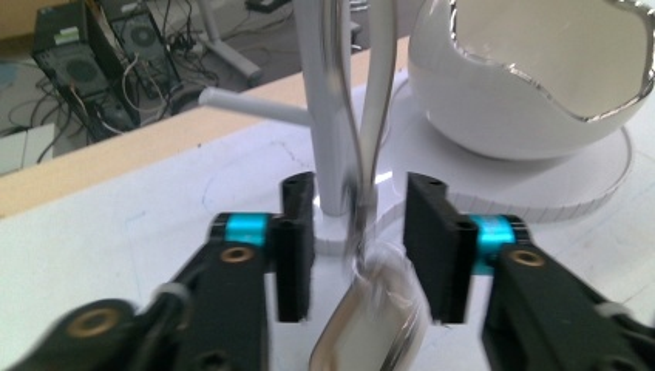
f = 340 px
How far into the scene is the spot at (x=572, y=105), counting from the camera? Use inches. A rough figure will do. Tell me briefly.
Seen from the camera, the spot at (x=572, y=105) lies at a depth of 9 inches.
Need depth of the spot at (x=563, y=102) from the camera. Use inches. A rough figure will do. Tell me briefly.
In this image, the depth of the spot at (x=563, y=102) is roughly 9 inches.
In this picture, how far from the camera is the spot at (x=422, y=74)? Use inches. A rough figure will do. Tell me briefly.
The spot at (x=422, y=74) is at a depth of 8 inches.
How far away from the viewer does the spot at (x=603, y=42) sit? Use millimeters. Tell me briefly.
The spot at (x=603, y=42) lies at roughly 207 millimeters from the camera.
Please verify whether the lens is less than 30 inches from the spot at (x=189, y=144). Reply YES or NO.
YES
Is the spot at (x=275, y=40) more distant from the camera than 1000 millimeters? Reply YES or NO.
YES
